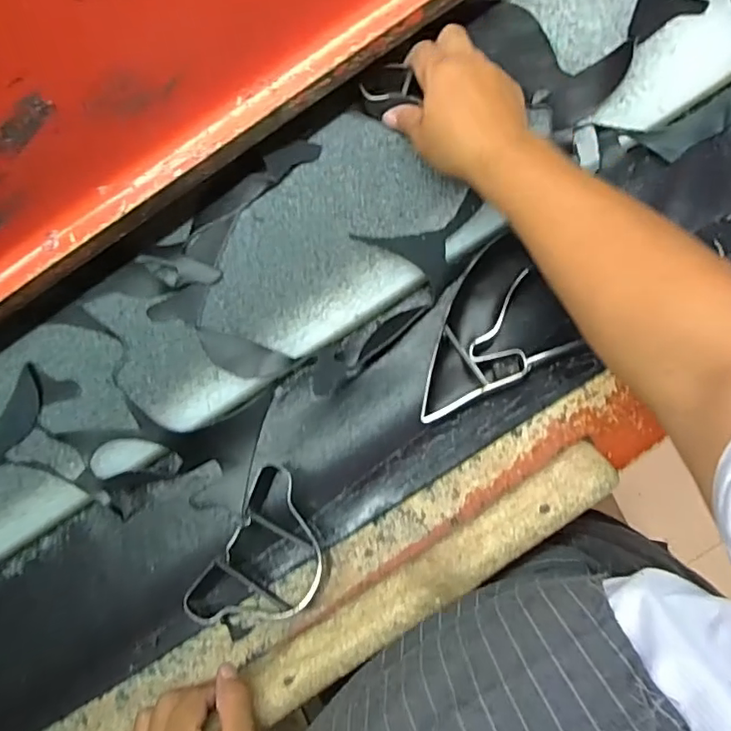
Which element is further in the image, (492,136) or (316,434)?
(316,434)

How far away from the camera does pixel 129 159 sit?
1.353 ft

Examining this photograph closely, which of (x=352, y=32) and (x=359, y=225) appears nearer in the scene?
(x=352, y=32)

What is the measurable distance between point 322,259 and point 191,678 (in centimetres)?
36.0

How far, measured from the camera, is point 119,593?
1.585 feet

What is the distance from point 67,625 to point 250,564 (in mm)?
163

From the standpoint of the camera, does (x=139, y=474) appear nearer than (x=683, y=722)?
No

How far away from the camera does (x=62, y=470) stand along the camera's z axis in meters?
0.469

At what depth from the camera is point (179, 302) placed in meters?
0.488

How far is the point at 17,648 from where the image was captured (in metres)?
0.481

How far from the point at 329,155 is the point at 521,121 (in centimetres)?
16.6

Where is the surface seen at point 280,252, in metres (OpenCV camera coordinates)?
(-0.072, -0.096, 0.486)

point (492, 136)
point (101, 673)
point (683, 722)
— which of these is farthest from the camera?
point (101, 673)

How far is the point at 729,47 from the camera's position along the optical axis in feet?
1.541

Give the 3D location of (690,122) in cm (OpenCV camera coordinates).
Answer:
(27.3, -20.4, 48.2)

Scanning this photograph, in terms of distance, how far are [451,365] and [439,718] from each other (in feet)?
0.951

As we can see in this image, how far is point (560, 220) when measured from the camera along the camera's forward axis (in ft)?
1.205

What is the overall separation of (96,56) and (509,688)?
387 mm

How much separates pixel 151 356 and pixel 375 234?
21.6 cm

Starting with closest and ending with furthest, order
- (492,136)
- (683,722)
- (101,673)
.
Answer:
(683,722) < (492,136) < (101,673)

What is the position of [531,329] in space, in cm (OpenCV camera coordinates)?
(14.2, -3.1, 49.0)

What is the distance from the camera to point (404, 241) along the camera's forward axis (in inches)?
18.28

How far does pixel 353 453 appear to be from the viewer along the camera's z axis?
496 mm
